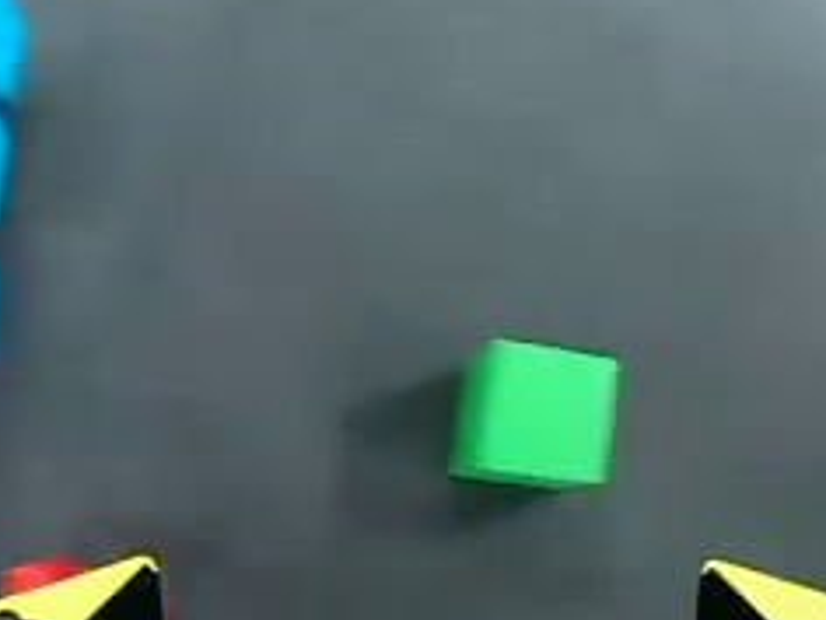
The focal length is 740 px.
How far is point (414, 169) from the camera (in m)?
0.21
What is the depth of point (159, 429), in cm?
18.1
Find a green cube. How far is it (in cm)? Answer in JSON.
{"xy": [537, 425], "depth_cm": 16.5}
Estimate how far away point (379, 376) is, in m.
0.19
